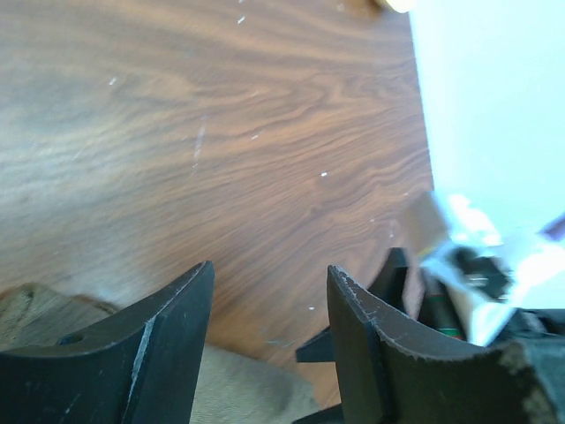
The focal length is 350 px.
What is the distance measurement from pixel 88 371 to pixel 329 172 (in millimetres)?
343

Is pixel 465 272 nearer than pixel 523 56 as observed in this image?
Yes

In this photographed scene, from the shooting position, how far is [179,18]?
0.24 m

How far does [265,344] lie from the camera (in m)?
0.29

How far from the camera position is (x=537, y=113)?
58.5cm

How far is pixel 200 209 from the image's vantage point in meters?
0.25

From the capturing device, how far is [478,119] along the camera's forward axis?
641 millimetres

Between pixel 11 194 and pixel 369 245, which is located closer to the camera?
pixel 11 194

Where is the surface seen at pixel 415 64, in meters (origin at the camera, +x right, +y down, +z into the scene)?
(0.229, -0.270, 0.616)

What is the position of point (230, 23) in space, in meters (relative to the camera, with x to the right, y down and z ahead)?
(-0.047, -0.156, 0.278)

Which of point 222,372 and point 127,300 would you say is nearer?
point 127,300

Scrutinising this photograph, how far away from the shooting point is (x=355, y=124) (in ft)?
1.41

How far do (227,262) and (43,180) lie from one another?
0.431 feet

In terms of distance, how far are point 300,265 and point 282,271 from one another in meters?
0.03

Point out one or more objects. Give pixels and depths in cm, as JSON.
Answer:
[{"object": "napkin", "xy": [238, 389], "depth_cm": 23.9}]

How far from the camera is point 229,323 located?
26.4 centimetres

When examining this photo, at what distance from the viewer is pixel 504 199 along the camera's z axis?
25.73 inches

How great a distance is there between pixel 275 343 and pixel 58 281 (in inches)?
7.23
